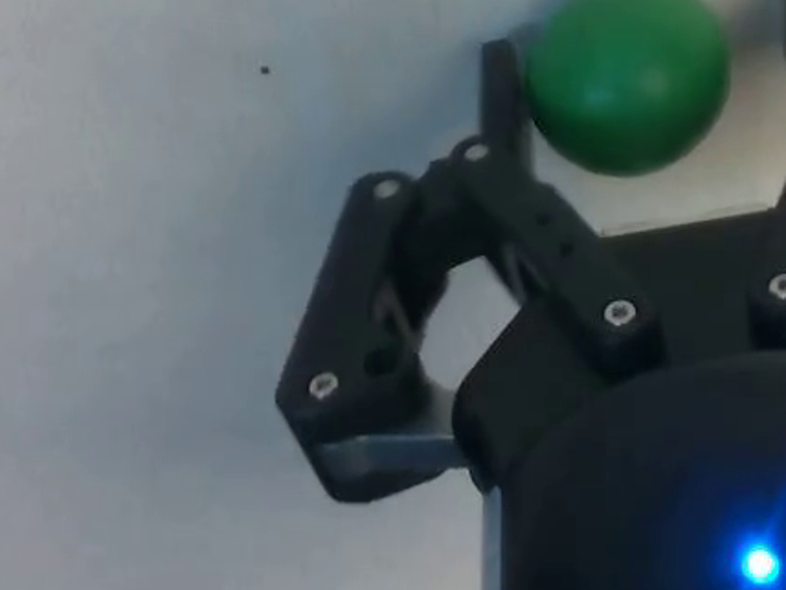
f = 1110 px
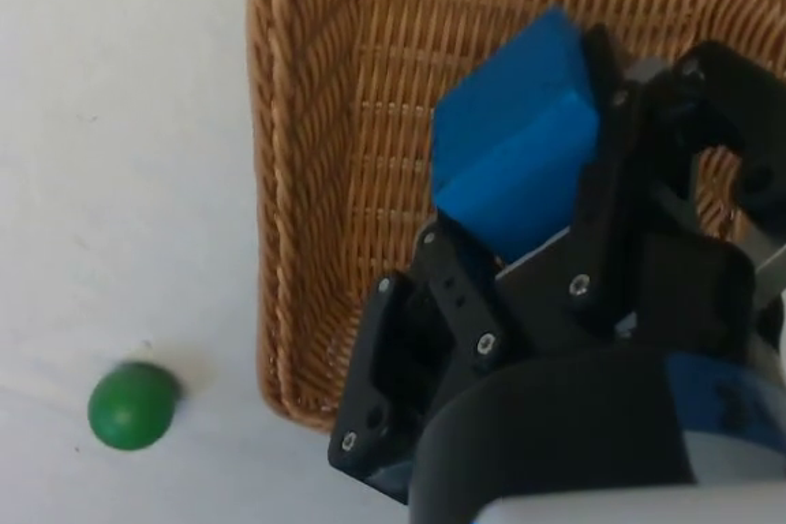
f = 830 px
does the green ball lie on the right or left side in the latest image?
left
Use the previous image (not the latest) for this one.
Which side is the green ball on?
right
